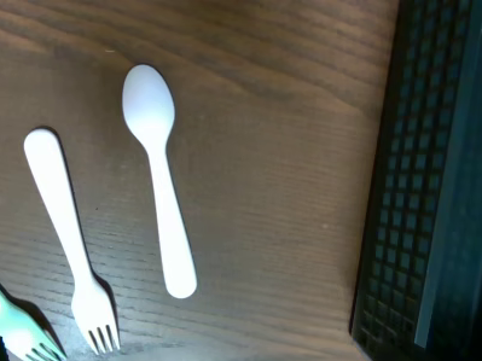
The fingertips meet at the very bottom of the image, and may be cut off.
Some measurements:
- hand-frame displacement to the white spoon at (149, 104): Left: 2.4 centimeters, up: 2.6 centimeters and forward: 19.6 centimeters.
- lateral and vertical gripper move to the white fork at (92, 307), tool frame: Left: 6.4 centimeters and down: 10.3 centimeters.
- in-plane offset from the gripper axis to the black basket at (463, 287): Right: 21.5 centimeters and down: 10.9 centimeters.
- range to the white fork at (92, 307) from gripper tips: 19.0 centimeters.
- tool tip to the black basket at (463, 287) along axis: 17.7 centimeters.
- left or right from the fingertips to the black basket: Right.
